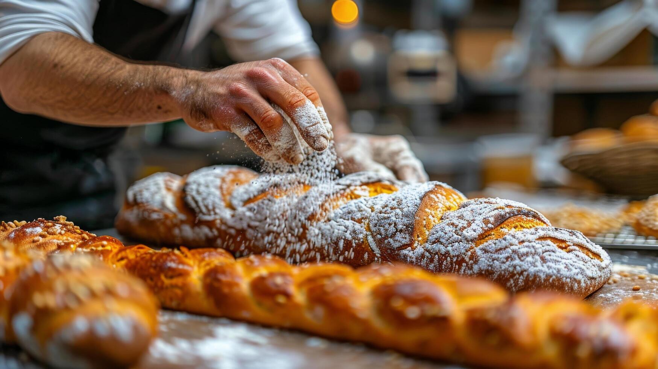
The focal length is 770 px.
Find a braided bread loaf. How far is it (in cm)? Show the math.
Pixel: (364, 225)
Endpoints: (128, 197), (609, 261)
Span in pixels = sqrt((609 - 128)^2 + (261 - 197)^2) = 485 px
Actual span: about 45.0 cm
Depth = focal length * actual span / span in pixels = 770 * 45.0 / 485 = 71.4 cm
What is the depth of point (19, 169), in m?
0.92
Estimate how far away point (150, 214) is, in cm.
81.8
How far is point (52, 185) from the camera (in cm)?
93.3
